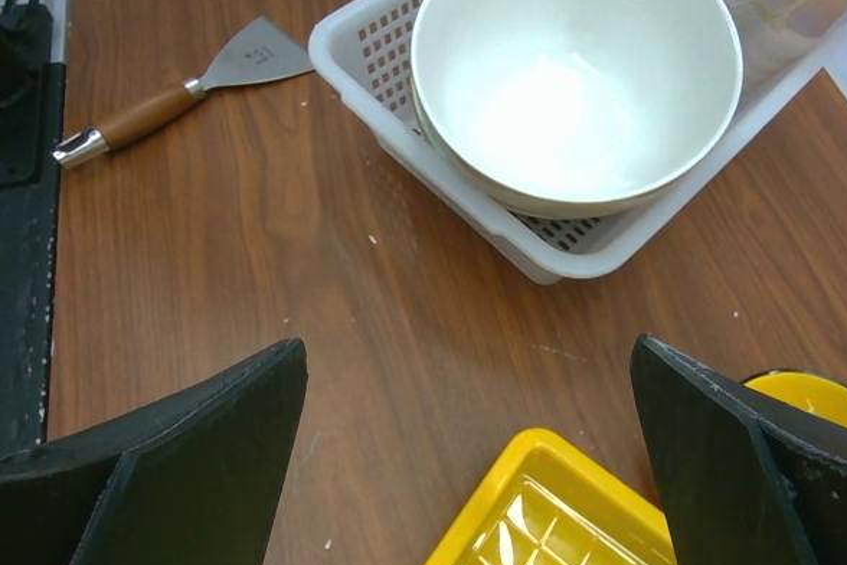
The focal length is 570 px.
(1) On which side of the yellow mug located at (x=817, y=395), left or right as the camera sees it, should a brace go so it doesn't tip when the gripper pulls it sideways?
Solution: left
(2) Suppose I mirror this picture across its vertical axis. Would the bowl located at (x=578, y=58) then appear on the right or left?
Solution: left
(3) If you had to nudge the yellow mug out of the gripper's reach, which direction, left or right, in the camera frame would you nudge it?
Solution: right
